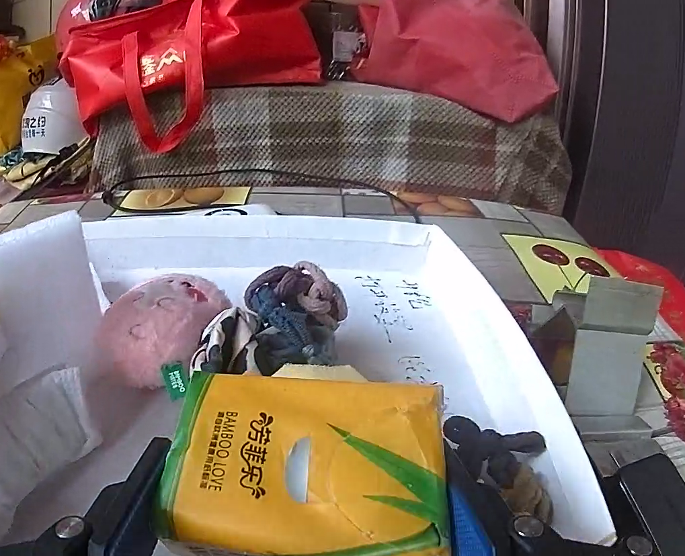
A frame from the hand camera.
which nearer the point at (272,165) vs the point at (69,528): The point at (69,528)
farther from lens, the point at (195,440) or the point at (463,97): The point at (463,97)
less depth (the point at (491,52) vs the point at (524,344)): The point at (524,344)
